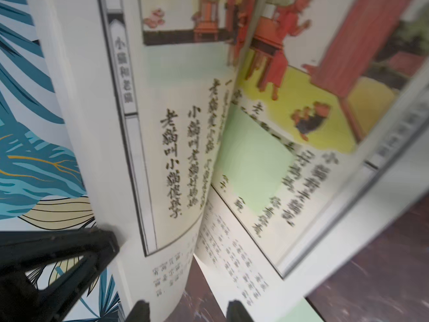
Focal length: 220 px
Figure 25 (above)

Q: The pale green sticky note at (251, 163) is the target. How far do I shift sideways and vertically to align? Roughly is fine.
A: 2 in right, 1 in up
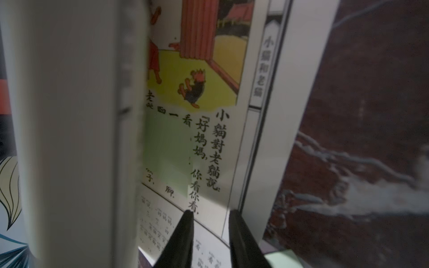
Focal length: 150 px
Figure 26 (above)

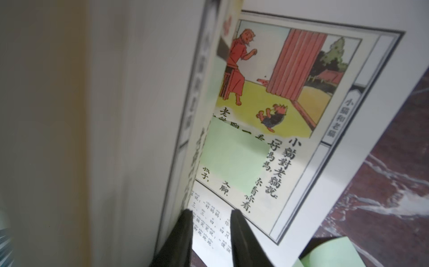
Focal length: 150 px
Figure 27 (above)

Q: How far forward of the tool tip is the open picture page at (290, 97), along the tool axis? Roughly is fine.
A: Around 2 in
